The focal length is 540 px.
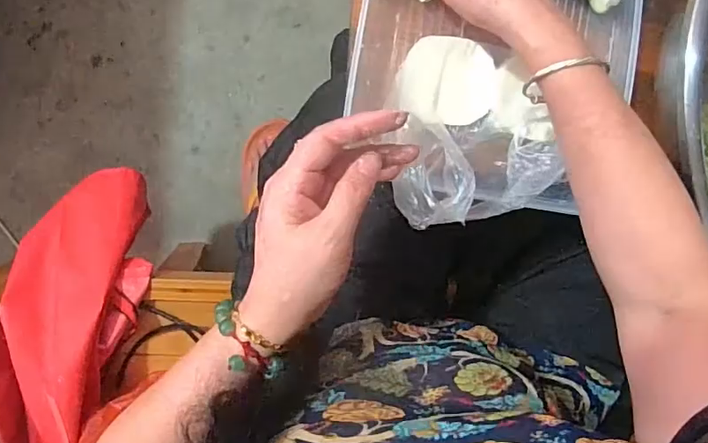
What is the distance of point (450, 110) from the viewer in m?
0.43

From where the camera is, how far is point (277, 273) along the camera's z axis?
30.1cm

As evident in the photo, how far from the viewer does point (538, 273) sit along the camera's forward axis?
60.3cm

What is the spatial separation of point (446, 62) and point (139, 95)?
66.8 centimetres

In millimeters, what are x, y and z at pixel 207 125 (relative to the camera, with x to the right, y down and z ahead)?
(-260, -171, 930)

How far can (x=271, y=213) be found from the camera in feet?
1.00

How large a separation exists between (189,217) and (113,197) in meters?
0.36

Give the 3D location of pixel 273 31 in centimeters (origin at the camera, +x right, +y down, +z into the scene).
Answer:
(-14.5, -34.3, 92.9)

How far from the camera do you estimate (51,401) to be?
0.48 m

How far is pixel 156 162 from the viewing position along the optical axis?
936 millimetres

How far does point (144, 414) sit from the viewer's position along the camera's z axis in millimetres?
336

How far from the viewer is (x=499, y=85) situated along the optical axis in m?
0.44

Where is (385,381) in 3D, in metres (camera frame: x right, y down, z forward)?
(0.021, 0.107, 0.354)

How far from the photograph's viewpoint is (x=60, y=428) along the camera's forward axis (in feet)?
1.59
